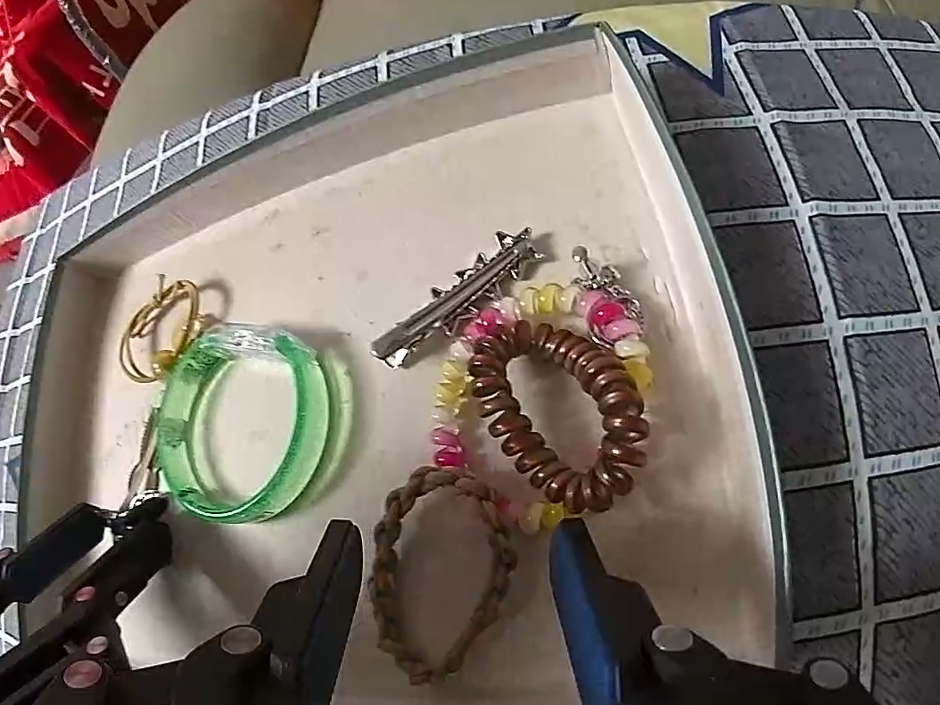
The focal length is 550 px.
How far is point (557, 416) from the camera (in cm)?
15.7
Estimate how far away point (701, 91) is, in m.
0.173
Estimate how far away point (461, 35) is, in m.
0.222
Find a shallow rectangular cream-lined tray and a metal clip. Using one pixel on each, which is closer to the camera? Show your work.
Shallow rectangular cream-lined tray: at (325, 233), depth ≈ 20.7 cm
Metal clip: at (514, 253), depth ≈ 16.9 cm
Depths: 16.9 < 20.7
Closer: metal clip
